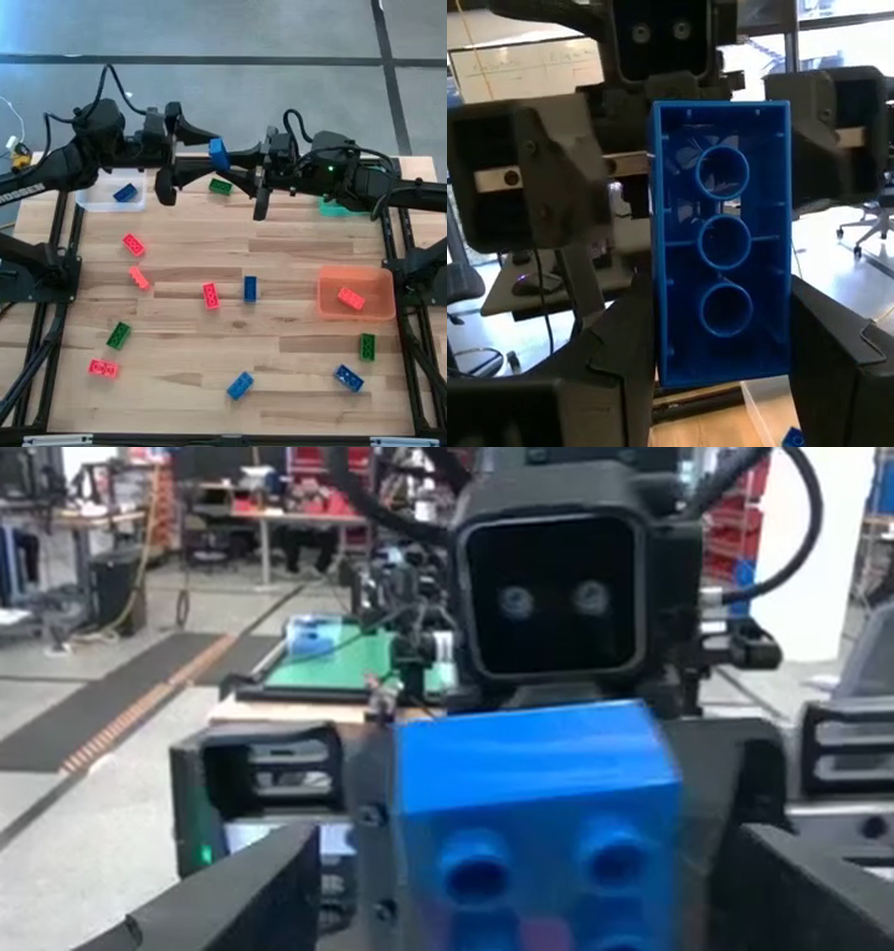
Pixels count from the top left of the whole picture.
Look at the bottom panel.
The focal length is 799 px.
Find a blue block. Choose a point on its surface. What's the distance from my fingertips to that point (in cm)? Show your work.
Where the fingertips would meet: at (545, 864), depth ≈ 11.0 cm
Blue block: at (534, 900), depth ≈ 10.5 cm
Ahead = object depth - fingertip depth = 10.5 - 11.0 = -0.5 cm
Right of the fingertips ≈ -0.2 cm
Down from the fingertips ≈ 0.4 cm
Straight-line distance = sqrt(ahead^2 + right^2 + down^2) = sqrt((-0.5)^2 + (-0.2)^2 + 0.4^2) = 0.7 cm
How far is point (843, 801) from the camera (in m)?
0.203
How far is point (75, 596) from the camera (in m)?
6.042
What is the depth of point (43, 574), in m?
6.203
